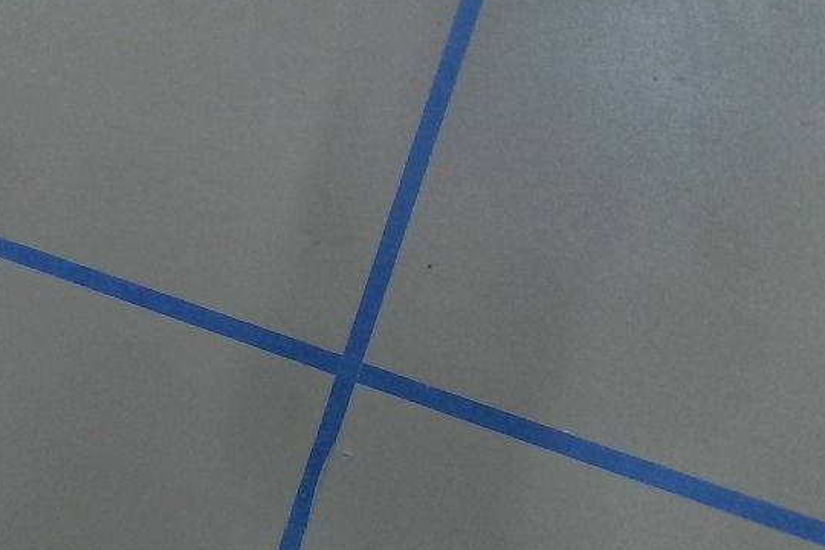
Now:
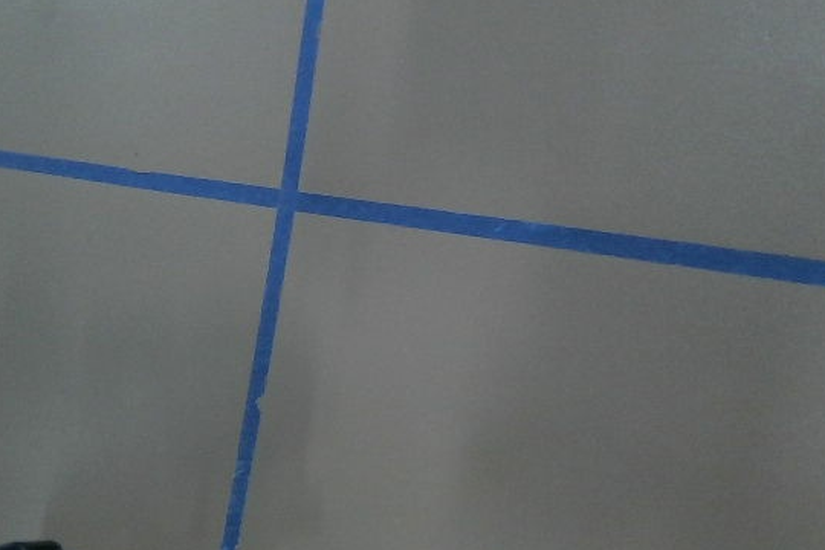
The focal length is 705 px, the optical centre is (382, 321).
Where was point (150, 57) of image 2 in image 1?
out of view
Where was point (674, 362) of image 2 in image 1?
out of view
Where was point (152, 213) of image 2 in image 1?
out of view
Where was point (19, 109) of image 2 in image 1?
out of view
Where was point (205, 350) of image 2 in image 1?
out of view
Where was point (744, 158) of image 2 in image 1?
[26, 169]
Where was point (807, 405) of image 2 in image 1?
[38, 367]
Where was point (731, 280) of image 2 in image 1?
[3, 263]
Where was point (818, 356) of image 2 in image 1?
[50, 330]
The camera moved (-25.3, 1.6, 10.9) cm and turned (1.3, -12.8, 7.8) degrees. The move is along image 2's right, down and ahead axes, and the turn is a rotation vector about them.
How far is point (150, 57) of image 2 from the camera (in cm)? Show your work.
Same point in image 1: out of view, so can't triangulate
Estimated depth ≈ 39.0 cm
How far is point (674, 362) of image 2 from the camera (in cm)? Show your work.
Same point in image 1: out of view, so can't triangulate
Estimated depth ≈ 29.4 cm
